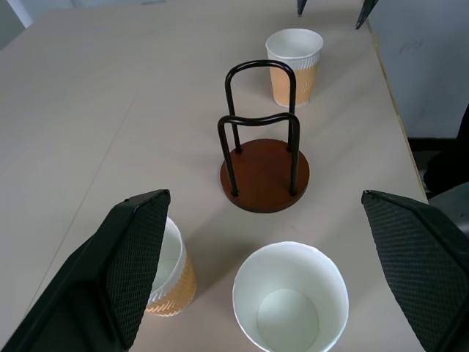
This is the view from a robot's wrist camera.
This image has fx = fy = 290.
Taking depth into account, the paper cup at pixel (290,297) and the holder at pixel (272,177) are 13.2cm apart.
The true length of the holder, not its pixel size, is 15.5cm.
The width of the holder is 7.0cm.
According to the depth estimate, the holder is 33.6cm from the camera.
